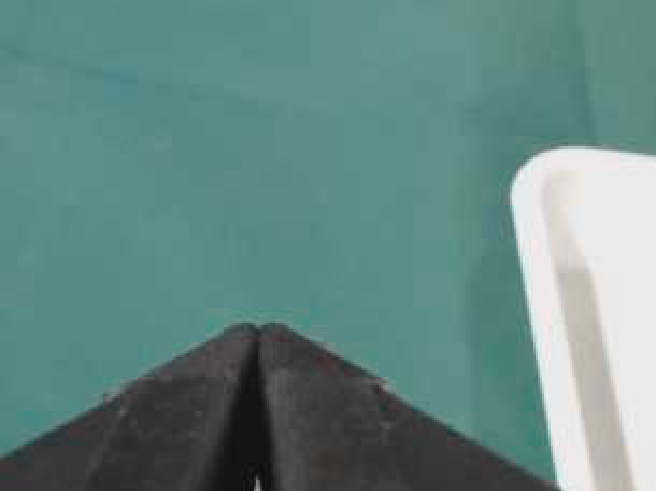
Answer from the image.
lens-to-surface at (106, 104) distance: 52.5 cm
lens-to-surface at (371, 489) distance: 10.0 cm
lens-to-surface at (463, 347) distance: 47.5 cm
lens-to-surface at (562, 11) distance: 63.2 cm
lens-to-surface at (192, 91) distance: 54.1 cm
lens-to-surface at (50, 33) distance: 54.7 cm
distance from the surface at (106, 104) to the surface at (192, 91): 3.5 cm
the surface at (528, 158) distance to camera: 55.4 cm
